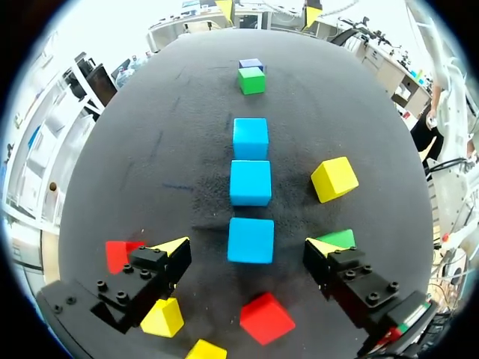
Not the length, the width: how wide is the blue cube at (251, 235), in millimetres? Around 30 millimetres across.
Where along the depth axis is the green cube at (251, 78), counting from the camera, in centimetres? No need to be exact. About 17 centimetres from the camera.
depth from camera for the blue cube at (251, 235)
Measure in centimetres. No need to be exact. I'd say 10 centimetres.
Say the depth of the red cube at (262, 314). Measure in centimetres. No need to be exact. Roughly 8 centimetres from the viewpoint.
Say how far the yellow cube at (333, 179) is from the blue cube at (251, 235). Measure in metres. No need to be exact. Just about 0.08 metres.
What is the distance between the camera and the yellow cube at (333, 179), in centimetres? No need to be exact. 12 centimetres.
